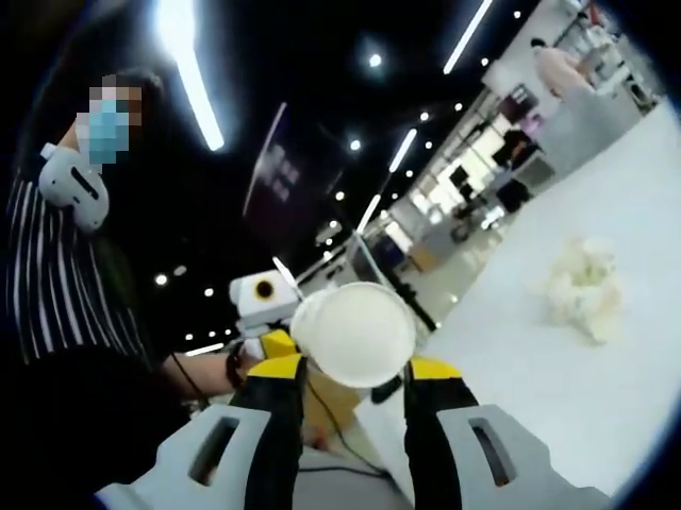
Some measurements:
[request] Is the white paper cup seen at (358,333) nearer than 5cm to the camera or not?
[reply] No
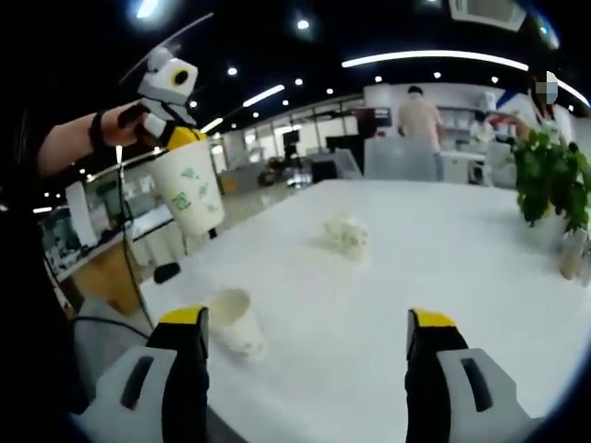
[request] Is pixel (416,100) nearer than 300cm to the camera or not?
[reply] Yes
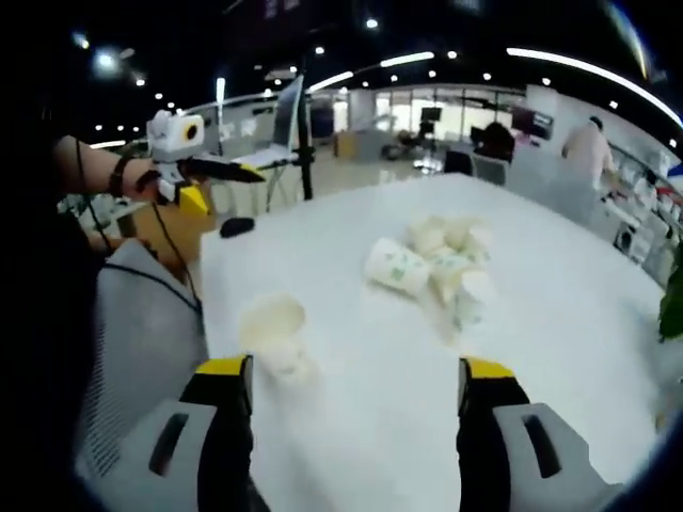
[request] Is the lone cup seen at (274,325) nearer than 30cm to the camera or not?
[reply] Yes
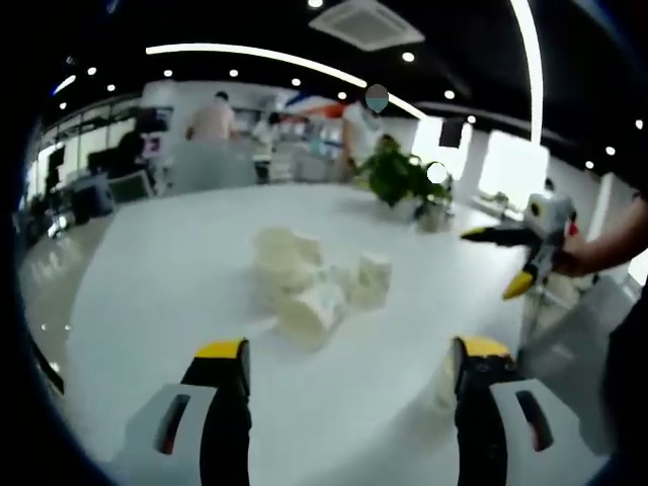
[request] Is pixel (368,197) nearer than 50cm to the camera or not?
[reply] No
